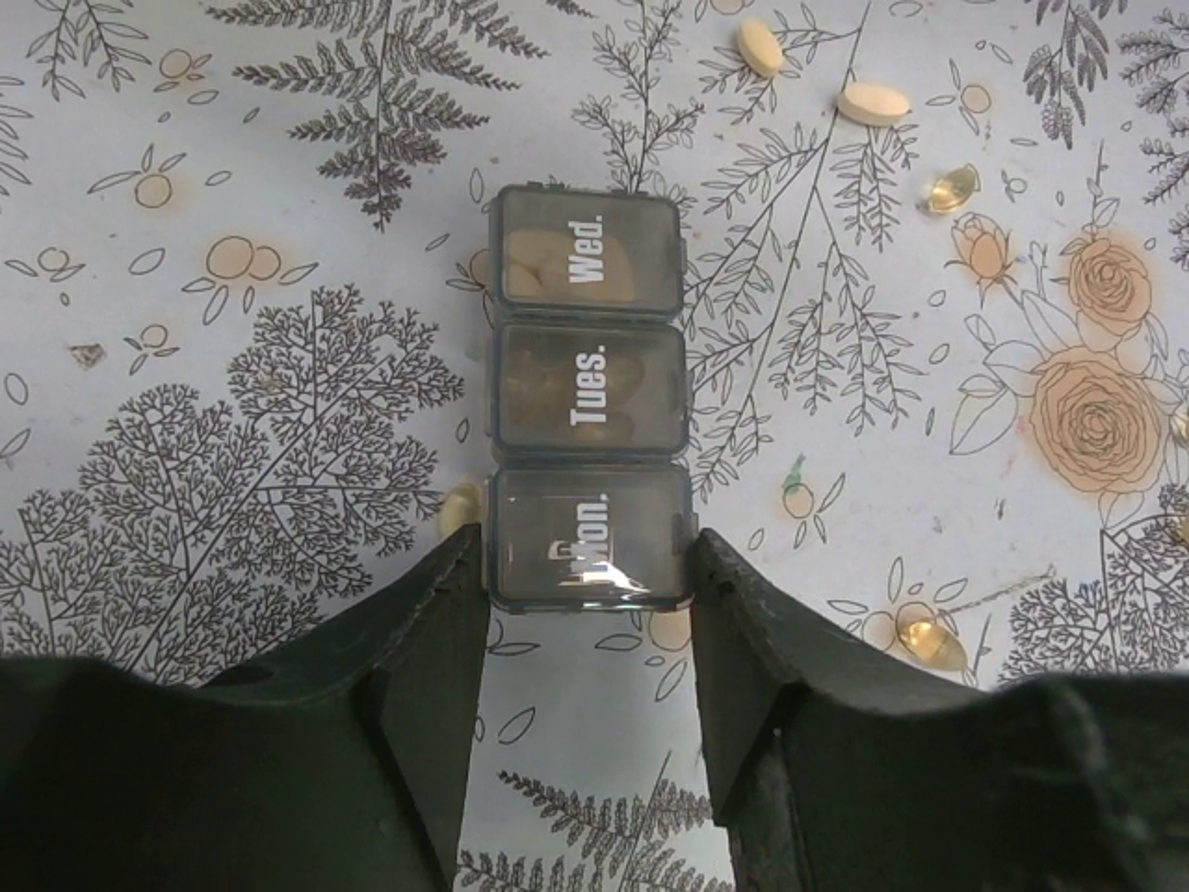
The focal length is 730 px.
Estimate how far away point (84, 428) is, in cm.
15.6
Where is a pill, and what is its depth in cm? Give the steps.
Position in the image: (868, 103)
Endpoints: (838, 104), (909, 104)
Size in pixels = 909 - 838 = 71 px
Physical size: about 2.0 cm
Depth = focal length * physical size / size in pixels = 730 * 2.0 / 71 = 20.6 cm
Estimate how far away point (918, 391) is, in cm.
18.7
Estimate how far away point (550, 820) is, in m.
0.155
